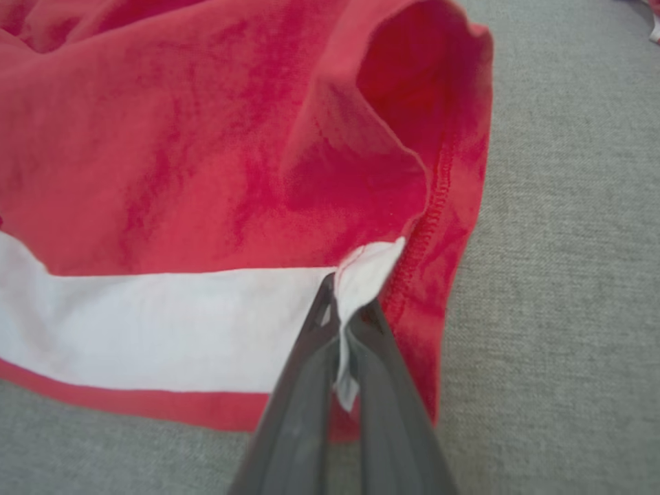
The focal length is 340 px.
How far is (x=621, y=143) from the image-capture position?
0.123m

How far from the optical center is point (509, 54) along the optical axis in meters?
0.169

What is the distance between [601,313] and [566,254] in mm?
21

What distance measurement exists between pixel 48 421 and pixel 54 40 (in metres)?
0.179

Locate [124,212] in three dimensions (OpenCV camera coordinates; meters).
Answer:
(-0.074, -0.012, 0.127)

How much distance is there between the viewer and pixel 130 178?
128 millimetres

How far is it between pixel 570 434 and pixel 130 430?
0.122m

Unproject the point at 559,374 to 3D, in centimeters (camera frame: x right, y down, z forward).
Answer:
(6.2, 3.4, 8.4)

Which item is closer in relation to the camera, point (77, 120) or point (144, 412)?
point (144, 412)

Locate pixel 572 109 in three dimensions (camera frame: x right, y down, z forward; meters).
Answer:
(0.102, -0.059, 0.137)

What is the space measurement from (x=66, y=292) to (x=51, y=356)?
2.3cm

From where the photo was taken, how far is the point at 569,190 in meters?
0.114

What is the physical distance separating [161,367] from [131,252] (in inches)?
1.75

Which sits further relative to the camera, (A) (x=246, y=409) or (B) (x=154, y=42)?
(B) (x=154, y=42)

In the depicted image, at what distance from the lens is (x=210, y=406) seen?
0.098 metres

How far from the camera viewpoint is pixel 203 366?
107 millimetres

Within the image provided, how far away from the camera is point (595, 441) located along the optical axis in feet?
0.245

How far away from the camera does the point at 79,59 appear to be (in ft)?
0.391

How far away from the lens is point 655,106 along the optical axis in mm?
133

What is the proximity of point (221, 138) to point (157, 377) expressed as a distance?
0.084m
